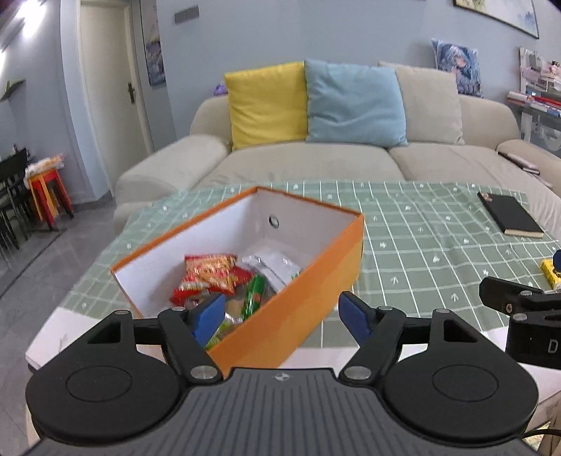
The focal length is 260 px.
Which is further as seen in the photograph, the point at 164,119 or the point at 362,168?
the point at 164,119

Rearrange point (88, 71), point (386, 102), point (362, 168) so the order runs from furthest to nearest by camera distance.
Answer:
point (88, 71) → point (386, 102) → point (362, 168)

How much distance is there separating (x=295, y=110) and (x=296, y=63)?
24.7 cm

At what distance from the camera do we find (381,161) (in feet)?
2.780

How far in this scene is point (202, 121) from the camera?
1279mm

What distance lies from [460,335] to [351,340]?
0.260m

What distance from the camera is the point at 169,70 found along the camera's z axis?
131.9cm

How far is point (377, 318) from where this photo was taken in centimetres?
9.9

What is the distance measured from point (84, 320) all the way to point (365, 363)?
1.635 ft

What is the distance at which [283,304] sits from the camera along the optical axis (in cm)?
24.6

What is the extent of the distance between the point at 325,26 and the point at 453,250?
1326 millimetres

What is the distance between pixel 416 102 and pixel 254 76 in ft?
2.490

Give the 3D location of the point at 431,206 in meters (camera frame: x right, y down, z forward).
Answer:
(0.368, -0.068, 0.569)

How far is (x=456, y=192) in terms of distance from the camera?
2.013 feet

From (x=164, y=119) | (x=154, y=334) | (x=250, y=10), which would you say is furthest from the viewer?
(x=164, y=119)

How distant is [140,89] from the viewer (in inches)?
89.24

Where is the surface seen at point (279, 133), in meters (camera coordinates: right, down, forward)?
(-0.008, -0.458, 1.127)

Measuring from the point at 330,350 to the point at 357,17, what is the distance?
1.541 metres

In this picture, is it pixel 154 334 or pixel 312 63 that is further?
pixel 312 63

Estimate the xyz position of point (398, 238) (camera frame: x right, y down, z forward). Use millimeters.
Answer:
(229, 8, 482)

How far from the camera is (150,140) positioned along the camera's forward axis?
8.524ft

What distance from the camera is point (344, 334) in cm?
31.9
